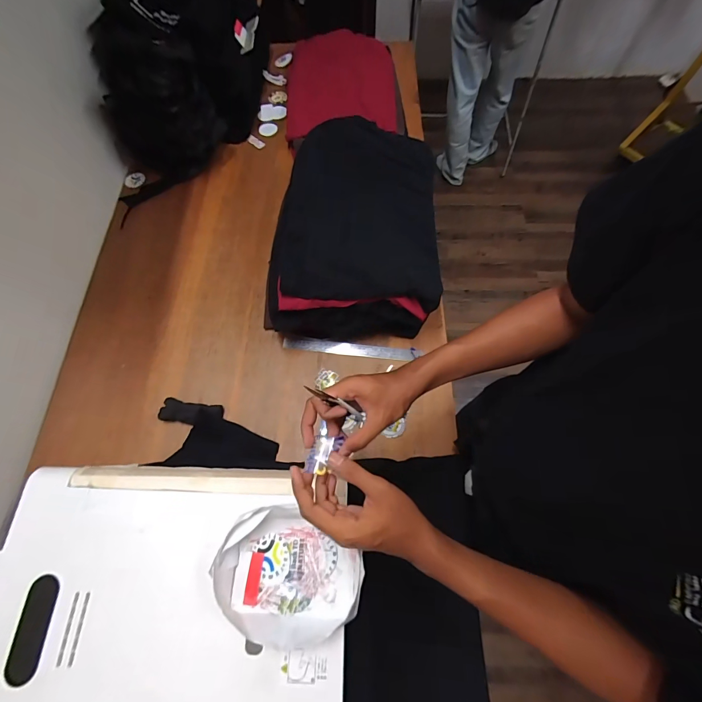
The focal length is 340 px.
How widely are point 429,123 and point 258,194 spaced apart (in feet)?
5.313

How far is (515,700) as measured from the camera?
114.4 cm

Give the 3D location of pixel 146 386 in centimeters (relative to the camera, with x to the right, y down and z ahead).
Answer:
(-46.4, 7.9, 78.3)

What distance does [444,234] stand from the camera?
6.213 ft

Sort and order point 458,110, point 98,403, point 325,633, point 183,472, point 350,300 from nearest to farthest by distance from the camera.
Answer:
point 325,633, point 183,472, point 350,300, point 98,403, point 458,110

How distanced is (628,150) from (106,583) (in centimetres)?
303.4

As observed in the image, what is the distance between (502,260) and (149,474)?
184.6cm

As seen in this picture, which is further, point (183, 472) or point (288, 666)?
point (183, 472)

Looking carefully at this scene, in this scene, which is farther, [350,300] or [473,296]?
[473,296]

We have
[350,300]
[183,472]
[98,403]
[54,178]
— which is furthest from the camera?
[54,178]

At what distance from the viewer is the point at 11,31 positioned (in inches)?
29.26

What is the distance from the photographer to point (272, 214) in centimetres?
92.0

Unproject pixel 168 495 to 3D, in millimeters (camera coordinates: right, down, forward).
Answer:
(-281, 223, 535)

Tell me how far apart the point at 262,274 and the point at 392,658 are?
2.637ft

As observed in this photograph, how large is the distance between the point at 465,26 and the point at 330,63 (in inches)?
27.21

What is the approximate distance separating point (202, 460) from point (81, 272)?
2.305 ft

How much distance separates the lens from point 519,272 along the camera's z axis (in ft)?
5.897

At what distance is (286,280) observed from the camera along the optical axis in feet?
2.222

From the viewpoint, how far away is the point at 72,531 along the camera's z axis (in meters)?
0.521

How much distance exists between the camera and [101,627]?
1.567 feet

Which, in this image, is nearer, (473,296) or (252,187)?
(252,187)

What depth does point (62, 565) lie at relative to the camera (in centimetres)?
50.7

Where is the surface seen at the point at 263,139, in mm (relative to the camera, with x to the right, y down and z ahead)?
(-267, -648, 1047)
